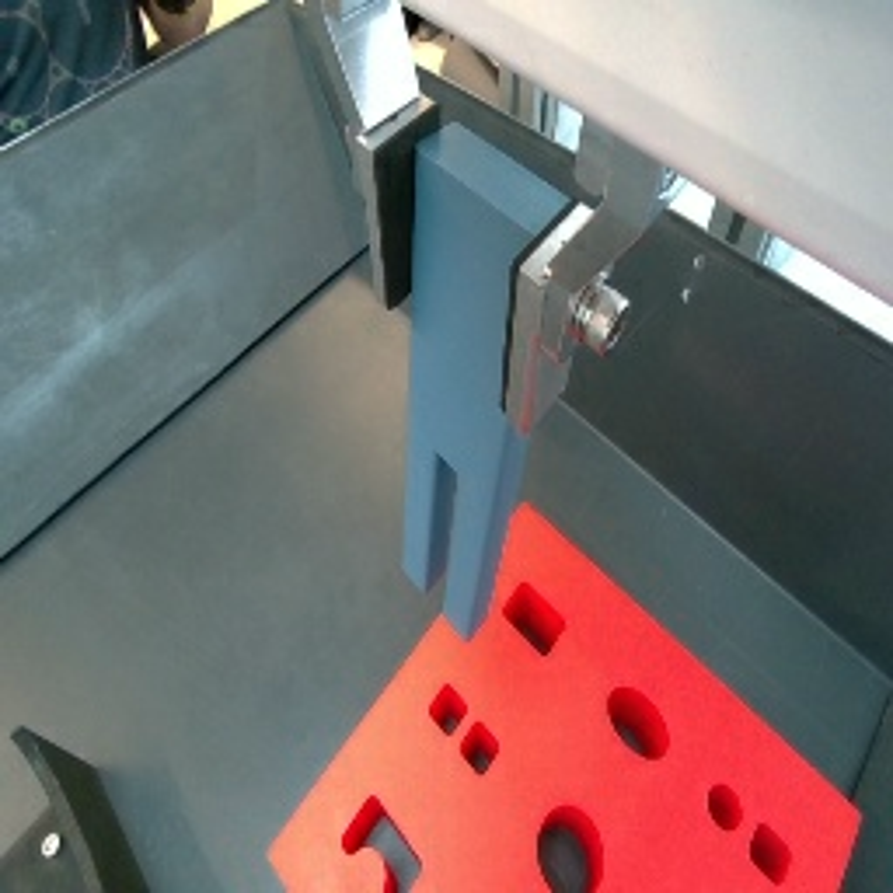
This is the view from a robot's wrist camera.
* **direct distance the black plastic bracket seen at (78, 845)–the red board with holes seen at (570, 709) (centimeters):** 27.9
